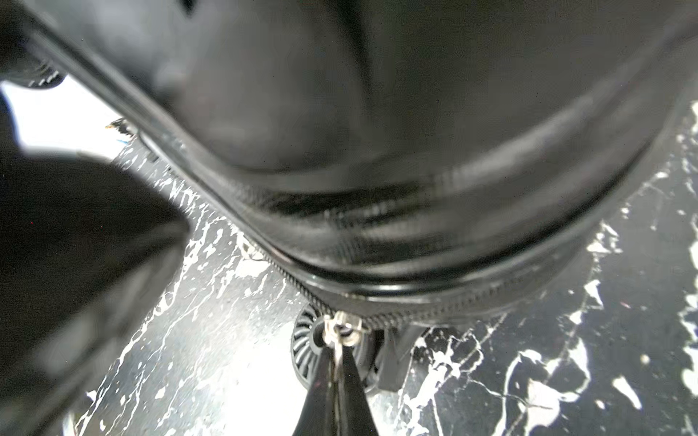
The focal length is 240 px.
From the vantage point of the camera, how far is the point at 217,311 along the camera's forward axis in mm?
223

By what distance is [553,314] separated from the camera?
0.440ft

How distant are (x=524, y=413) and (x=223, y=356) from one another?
0.206 m

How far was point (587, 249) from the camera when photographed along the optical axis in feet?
0.457

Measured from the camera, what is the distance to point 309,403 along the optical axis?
65mm

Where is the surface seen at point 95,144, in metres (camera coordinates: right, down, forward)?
(-0.477, -0.138, 0.475)

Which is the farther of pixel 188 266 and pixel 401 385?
pixel 188 266

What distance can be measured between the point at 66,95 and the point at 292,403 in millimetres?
610

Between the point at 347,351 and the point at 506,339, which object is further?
the point at 506,339

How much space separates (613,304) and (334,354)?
0.491ft

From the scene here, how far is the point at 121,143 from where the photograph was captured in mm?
489

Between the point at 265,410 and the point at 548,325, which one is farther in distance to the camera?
the point at 265,410

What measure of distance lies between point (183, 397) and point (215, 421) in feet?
0.133

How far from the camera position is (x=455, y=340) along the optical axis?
0.146m

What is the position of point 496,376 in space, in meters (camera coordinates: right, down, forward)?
(0.085, 0.079, 0.132)

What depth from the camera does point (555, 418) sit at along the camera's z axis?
0.118 meters

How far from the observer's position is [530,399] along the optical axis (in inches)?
4.87
